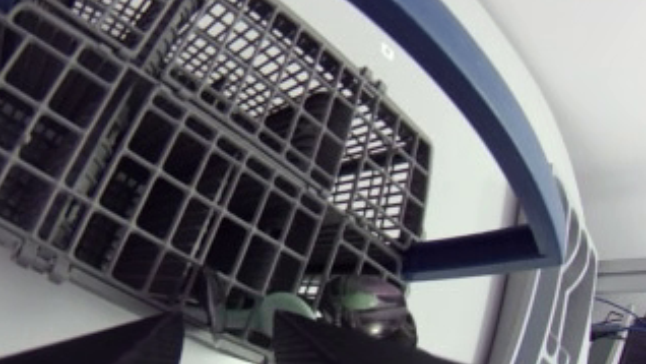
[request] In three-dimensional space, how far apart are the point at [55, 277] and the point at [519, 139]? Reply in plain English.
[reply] The real-world distance between the point at [55, 277] and the point at [519, 139] is approximately 14.1 cm.
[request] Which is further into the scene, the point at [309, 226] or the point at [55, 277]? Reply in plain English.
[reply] Between the point at [309, 226] and the point at [55, 277], the greater distance from the camera belongs to the point at [309, 226].
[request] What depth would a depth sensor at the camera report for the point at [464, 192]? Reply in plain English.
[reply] The picture puts the point at [464, 192] at a depth of 51.4 cm.
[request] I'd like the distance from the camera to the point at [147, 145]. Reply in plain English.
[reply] From the viewpoint of this photo, the point at [147, 145] is 15.8 cm away.
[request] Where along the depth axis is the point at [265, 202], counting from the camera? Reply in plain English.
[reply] The distance from the camera to the point at [265, 202] is 17.6 cm.
